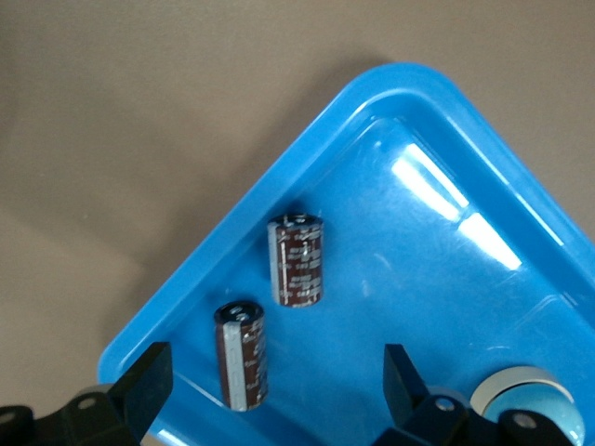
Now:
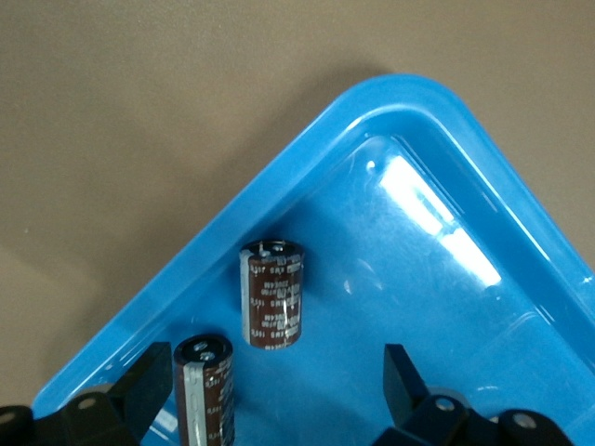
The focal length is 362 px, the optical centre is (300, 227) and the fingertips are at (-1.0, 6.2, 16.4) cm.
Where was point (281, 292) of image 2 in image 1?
[304, 256]
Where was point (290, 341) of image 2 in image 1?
[314, 300]
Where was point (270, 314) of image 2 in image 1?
[296, 276]
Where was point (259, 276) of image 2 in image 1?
[286, 243]
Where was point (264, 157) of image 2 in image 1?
[285, 141]
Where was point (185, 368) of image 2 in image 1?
[225, 326]
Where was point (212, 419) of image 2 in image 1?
[249, 371]
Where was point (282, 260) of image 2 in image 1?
[304, 228]
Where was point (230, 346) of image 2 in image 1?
[261, 309]
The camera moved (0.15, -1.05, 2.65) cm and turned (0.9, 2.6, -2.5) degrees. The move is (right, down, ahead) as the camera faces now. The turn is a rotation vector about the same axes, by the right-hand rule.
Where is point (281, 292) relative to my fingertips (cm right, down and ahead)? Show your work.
Same point in image 1: (304, 256)
Lens distortion: small
With the camera's turn undone = (304, 256) rotated by (-0.9, -2.6, 2.5) degrees = (286, 262)
Parallax in y = 262 - 292 = -30 px
Pixels from centre = 262 - 227 = 35 px
Depth = (focal length * move down - pixels from centre * move ahead) / parallax = (362 * (-1.05) - 35 * 2.65) / (-30) = (-380.1 - 92.75) / (-30) = -472.85 / (-30) = 15.8 cm
Right of the camera = (x - centre x) * depth / focal length = (281 - 300) * 15.8 / 362 = -0.8 cm
Down from the camera = (y - centre y) * depth / focal length = (292 - 227) * 15.8 / 362 = 2.8 cm
From the fingertips = (right, down, depth) - fingertips = (-0.8, 2.8, 15.8) - (-1.0, 6.2, 16.4) = (0.2, -3.4, -0.6) cm
Would the fingertips close on that exact spot? no
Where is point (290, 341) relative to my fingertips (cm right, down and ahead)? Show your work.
Same point in image 1: (314, 300)
Lens distortion: small
With the camera's turn undone = (314, 300) rotated by (-0.9, -2.6, 2.5) degrees = (294, 306)
Parallax in y = 306 - 341 = -35 px
Pixels from centre = 306 - 227 = 79 px
Depth = (focal length * move down - pixels from centre * move ahead) / parallax = (362 * (-1.05) - 79 * 2.65) / (-35) = (-380.1 - 209.35) / (-35) = -589.45 / (-35) = 16.8 cm
Right of the camera = (x - centre x) * depth / focal length = (290 - 300) * 16.8 / 362 = -0.5 cm
Down from the camera = (y - centre y) * depth / focal length = (341 - 227) * 16.8 / 362 = 5.3 cm
From the fingertips = (right, down, depth) - fingertips = (-0.5, 5.3, 16.8) - (-1.0, 6.2, 16.4) = (0.5, -0.9, 0.4) cm
Would the fingertips close on that exact spot? yes
